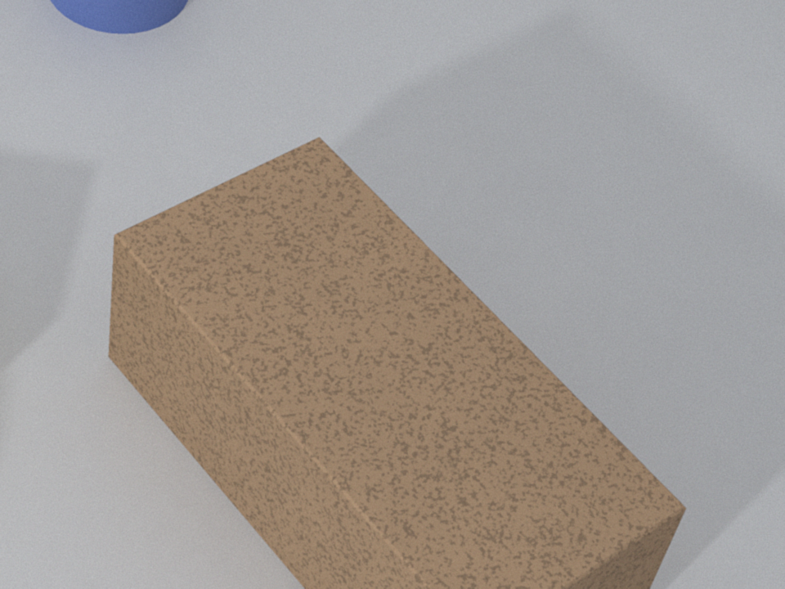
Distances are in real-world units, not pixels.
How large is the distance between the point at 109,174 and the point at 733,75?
271mm

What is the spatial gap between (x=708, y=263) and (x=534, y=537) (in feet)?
0.688

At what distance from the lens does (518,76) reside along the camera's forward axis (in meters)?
0.816

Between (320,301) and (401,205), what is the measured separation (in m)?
0.132

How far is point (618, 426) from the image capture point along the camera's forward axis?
705 millimetres

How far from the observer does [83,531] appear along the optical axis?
64.7 centimetres

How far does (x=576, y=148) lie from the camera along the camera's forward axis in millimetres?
794

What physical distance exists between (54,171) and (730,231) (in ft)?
0.868

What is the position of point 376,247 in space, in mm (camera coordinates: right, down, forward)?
(-5, -16, 655)

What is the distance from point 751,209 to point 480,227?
113 mm

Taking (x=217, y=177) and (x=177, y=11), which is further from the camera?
(x=177, y=11)

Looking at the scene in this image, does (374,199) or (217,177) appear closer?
(374,199)

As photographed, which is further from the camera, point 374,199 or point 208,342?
point 374,199

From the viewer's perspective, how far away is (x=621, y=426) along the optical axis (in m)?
0.706

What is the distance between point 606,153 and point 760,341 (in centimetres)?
10.6

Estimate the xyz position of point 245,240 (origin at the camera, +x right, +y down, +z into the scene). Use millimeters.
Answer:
(-48, -18, 648)

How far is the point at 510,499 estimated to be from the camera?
597 millimetres

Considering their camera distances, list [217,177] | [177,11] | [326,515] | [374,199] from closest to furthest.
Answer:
[326,515] < [374,199] < [217,177] < [177,11]

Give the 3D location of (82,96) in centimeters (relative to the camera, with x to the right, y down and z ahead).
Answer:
(-12.2, -7.8, 77.4)

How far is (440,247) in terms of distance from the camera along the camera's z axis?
749 millimetres

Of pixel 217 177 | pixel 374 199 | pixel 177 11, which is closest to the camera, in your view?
pixel 374 199

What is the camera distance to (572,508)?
598mm

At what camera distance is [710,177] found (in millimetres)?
793
